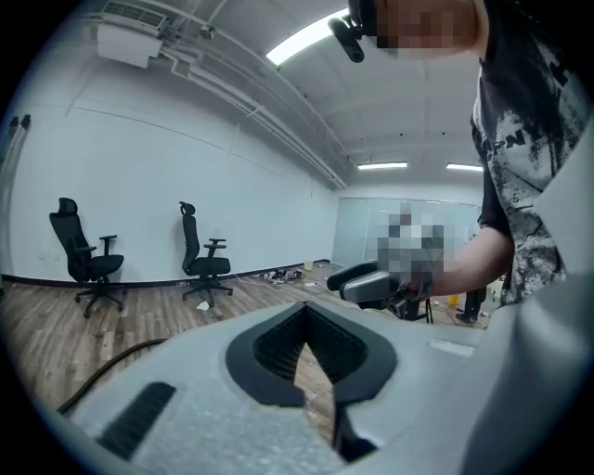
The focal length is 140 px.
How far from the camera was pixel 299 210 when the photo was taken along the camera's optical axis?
3.601 meters

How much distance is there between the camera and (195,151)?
5.149ft

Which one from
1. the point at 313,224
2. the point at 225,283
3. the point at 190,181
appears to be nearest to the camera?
the point at 190,181

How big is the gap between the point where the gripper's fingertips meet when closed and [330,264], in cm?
488.9

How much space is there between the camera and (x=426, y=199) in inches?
129.32

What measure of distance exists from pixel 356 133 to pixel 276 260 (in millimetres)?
3879

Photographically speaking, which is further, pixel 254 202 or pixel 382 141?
pixel 382 141

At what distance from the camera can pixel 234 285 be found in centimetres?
208.9

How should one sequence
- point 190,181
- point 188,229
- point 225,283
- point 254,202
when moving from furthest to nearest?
point 254,202 > point 225,283 > point 190,181 > point 188,229

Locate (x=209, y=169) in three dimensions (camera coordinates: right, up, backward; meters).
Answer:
(-1.403, 1.000, -1.790)

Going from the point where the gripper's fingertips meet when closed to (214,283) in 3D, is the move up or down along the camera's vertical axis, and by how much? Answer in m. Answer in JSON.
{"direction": "down", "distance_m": 0.665}

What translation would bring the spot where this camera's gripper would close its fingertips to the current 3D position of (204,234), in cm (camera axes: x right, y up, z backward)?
(-148.0, 6.8, -177.0)

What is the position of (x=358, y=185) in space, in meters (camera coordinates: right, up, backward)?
(1.975, 1.754, -4.568)

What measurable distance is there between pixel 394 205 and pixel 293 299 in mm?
3956

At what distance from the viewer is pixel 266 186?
2711mm

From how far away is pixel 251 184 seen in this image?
2421 mm

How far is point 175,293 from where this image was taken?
4.544 ft

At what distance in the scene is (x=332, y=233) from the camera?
16.457 ft

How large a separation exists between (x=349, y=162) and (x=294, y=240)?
3263 millimetres

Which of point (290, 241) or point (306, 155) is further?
point (290, 241)

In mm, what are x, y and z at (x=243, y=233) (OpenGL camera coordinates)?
(-1053, 34, -2427)

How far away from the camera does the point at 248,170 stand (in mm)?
2326

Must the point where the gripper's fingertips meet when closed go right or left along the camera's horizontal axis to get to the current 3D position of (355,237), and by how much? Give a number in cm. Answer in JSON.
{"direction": "right", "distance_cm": 180.0}

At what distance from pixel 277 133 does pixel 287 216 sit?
1784 mm

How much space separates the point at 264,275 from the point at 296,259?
1253mm

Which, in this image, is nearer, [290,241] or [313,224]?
[290,241]

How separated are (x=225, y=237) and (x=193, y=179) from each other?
1.022 metres
